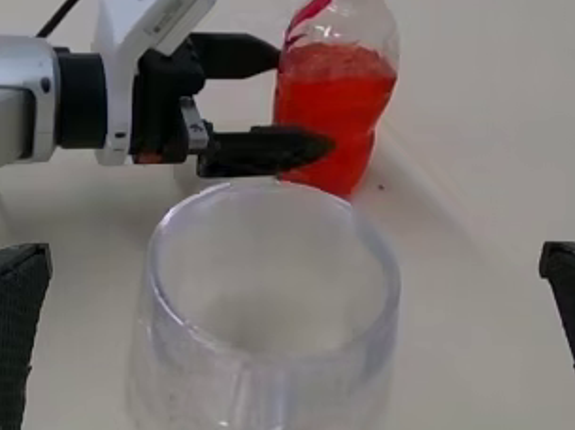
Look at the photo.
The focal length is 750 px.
the spot at [247, 372] depth ... 17 centimetres
the spot at [291, 114] z-depth ... 41 centimetres
more remote of the spot at [319, 21] and the spot at [515, 234] ... the spot at [515, 234]
nearer the camera, the spot at [146, 208] or the spot at [330, 415] ... the spot at [330, 415]
the spot at [174, 146] z-depth ... 37 centimetres
measured distance the spot at [515, 234] to the spot at [291, 114] ... 16 centimetres
